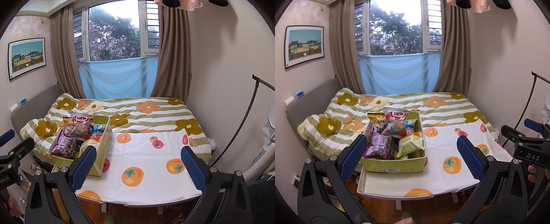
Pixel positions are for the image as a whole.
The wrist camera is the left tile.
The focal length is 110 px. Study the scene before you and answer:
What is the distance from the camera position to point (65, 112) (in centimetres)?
112.4

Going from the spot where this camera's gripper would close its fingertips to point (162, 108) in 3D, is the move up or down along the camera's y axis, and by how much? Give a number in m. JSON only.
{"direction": "up", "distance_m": 0.134}

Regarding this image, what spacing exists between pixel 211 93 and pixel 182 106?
0.414 meters

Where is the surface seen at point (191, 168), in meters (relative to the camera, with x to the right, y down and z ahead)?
(0.053, 0.051, 0.086)

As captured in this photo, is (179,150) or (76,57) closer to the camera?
(179,150)

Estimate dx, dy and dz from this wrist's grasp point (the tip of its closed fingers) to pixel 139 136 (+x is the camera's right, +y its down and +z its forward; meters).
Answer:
(0.011, 0.076, 0.471)

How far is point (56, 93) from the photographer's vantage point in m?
1.337

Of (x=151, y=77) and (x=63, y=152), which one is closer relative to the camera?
(x=63, y=152)

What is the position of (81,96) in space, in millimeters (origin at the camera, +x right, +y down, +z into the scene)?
(-978, -362, 1641)

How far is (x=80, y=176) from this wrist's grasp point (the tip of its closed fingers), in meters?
0.079

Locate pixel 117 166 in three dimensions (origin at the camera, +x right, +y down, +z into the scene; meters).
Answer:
(-0.088, 0.223, 0.432)

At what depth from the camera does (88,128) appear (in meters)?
0.452

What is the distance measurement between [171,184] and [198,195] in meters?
0.129

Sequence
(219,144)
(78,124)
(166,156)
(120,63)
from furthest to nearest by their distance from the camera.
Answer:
(120,63)
(219,144)
(166,156)
(78,124)

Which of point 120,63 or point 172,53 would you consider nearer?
point 172,53

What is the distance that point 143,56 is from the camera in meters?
1.461

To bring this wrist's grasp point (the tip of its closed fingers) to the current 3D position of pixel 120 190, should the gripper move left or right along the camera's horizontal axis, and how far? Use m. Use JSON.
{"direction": "left", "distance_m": 0.066}

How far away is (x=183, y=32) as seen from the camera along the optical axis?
1.042 m

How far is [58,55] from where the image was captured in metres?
1.157

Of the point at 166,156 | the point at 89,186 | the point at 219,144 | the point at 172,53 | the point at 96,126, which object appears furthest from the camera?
the point at 172,53

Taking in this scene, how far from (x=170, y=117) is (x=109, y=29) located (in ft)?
5.403

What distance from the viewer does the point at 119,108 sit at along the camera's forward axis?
1281 millimetres

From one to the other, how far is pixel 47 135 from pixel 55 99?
0.771m

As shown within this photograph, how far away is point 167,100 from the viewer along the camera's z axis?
1415 mm

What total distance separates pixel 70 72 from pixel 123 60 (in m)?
0.893

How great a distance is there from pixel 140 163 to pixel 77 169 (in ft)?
1.361

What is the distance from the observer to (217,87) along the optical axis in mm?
785
